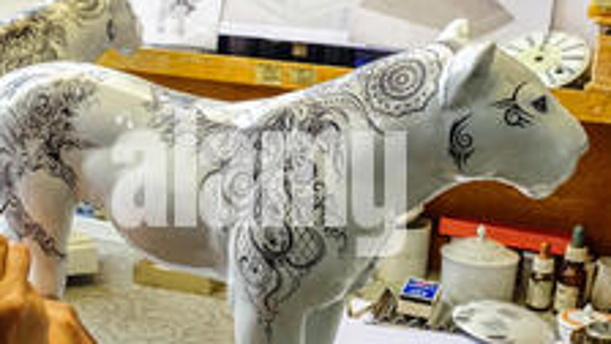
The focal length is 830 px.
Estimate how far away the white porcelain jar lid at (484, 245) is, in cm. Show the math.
Edges: (441, 250), (518, 254)
Actual size ≈ 11.5 cm
Size in pixels = √((518 − 441)² + (254 − 250)²) = 77 px
Distance from the camera = focal length × actual size / size in pixels = 830 × 11.5 / 77 = 124.0 cm
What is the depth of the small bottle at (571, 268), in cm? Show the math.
Edges: (582, 225), (566, 311)
Actual size ≈ 12.8 cm
Size in pixels = √((582 − 566)² + (311 − 225)²) = 87 px
Distance from the camera = focal length × actual size / size in pixels = 830 × 12.8 / 87 = 122.1 cm
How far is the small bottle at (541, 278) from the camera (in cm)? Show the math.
Edges: (544, 244), (537, 311)
Actual size ≈ 10.0 cm
Size in pixels = √((544 − 537)² + (311 − 244)²) = 67 px
Distance from the camera = focal length × actual size / size in pixels = 830 × 10.0 / 67 = 123.9 cm
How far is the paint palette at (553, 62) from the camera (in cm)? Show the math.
Edges: (507, 52), (592, 52)
Actual size ≈ 12.0 cm
Size in pixels = 592 − 507 = 85 px
Distance from the camera = focal length × actual size / size in pixels = 830 × 12.0 / 85 = 117.2 cm
